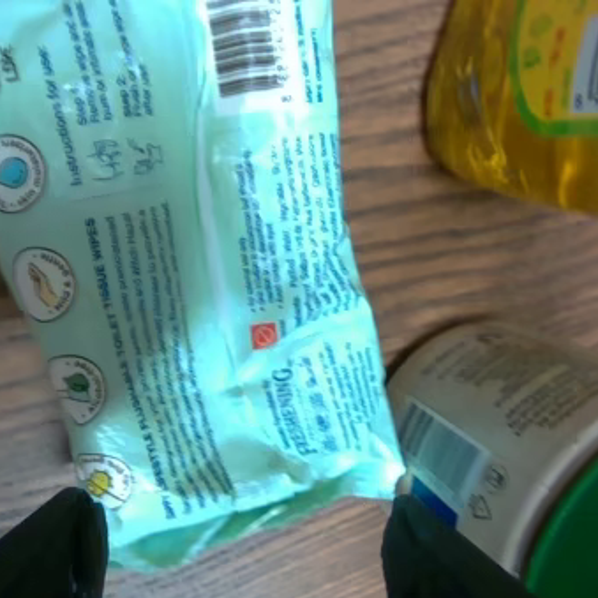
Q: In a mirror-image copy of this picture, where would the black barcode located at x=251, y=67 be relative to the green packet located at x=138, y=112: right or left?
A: left
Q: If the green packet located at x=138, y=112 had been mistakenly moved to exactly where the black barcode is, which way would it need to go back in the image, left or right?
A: left
